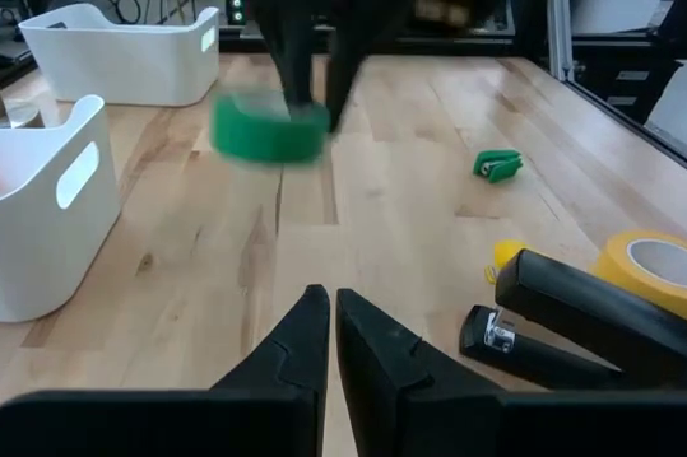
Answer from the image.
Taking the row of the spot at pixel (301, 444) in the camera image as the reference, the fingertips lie above it.
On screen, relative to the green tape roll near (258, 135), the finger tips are lower.
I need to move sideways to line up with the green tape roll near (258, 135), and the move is 27 mm left.
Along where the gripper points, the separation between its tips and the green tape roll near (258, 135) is 94 mm.
